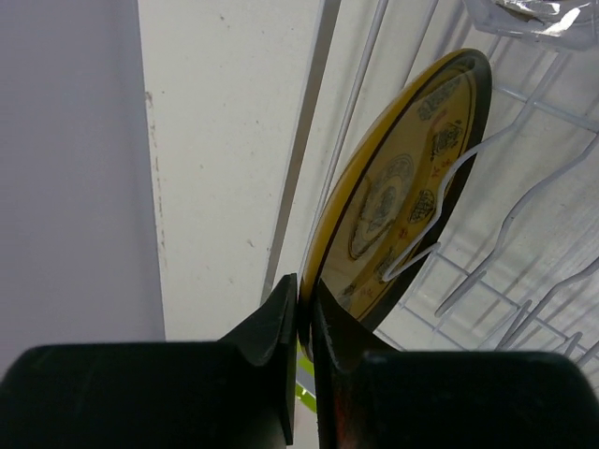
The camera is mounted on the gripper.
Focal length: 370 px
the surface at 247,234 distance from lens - 40.7 centimetres.
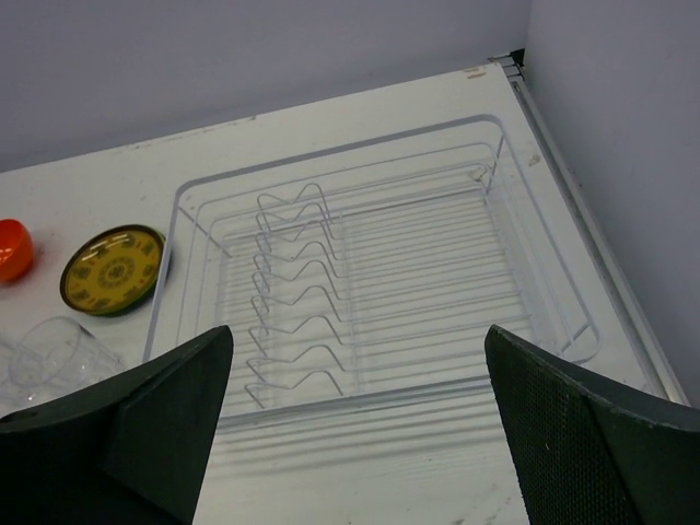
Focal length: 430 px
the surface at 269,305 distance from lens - 54.7 centimetres.
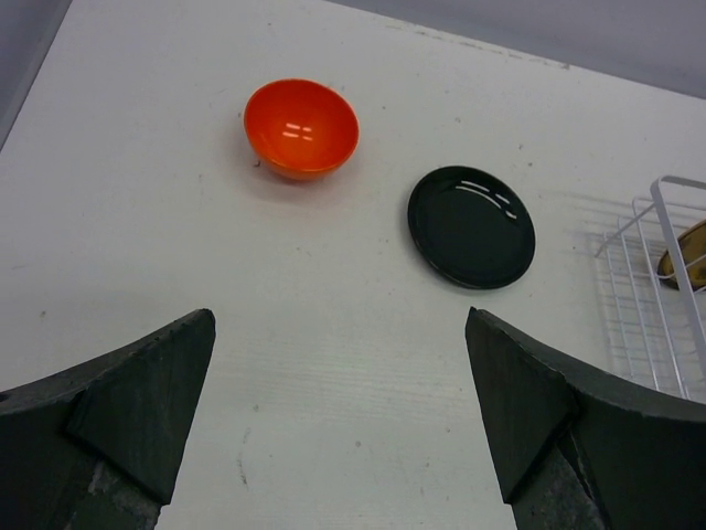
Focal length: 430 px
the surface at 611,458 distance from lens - 6.4 centimetres.
